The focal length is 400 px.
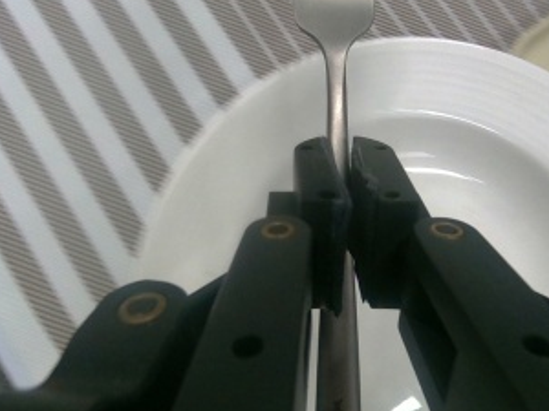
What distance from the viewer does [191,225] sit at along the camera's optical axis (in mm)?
147

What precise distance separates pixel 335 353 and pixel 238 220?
0.074 metres

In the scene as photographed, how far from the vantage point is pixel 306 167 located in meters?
0.096

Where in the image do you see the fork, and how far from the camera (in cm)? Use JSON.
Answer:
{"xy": [333, 46], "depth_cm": 12.0}

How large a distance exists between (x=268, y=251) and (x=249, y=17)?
0.155m

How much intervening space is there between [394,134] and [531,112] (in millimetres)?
56

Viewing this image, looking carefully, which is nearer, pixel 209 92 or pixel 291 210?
pixel 291 210

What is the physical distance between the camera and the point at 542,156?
152 mm

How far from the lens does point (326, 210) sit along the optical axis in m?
0.083

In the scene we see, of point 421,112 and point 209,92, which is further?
point 209,92

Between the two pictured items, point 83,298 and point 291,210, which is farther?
point 83,298

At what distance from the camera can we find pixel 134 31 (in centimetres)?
19.2

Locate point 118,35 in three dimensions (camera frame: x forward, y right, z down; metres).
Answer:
(0.192, -0.072, -0.079)

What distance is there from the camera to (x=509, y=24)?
0.189 meters

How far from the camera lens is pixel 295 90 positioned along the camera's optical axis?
15.3 centimetres

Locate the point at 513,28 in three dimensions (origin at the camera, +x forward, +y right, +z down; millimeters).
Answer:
(189, 120, -89)

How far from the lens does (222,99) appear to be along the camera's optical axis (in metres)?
0.186

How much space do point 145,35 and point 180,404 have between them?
0.604 ft
